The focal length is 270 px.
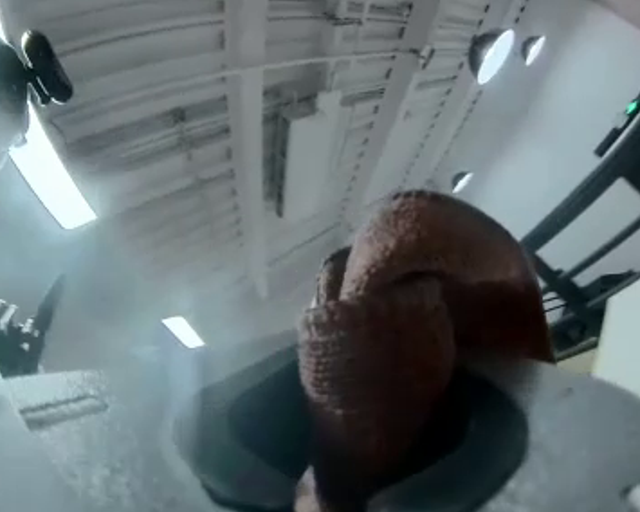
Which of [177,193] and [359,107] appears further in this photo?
[359,107]

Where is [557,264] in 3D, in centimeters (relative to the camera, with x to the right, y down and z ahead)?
(498.7, 43.6, 462.9)

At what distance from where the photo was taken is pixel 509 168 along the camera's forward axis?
4.83 m

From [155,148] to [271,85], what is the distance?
1006mm

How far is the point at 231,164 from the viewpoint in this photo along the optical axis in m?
2.39

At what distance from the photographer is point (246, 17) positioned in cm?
110.7

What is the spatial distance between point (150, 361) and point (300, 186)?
129.85 inches

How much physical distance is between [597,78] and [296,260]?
6.44 m

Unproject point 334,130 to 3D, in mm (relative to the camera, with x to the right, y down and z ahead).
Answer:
(116, -1157, 2356)

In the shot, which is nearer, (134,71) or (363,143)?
(134,71)

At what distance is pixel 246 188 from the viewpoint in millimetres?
2382

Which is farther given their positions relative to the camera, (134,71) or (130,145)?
(130,145)

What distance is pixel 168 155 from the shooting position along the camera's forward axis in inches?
75.22

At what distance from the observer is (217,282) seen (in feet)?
12.99

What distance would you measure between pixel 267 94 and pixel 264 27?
73.2cm

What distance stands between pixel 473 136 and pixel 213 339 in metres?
6.48

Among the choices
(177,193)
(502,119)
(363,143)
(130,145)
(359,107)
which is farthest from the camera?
(502,119)

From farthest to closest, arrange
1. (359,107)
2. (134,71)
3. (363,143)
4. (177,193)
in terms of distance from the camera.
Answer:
(363,143) > (359,107) > (177,193) > (134,71)

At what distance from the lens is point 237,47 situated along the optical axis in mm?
1301

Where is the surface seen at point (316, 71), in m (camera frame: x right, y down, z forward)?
(-0.071, -1.560, 1.992)

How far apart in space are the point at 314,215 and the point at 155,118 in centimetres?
284.8

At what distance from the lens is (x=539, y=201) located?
4660 millimetres

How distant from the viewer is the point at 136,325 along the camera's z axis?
3.39 metres
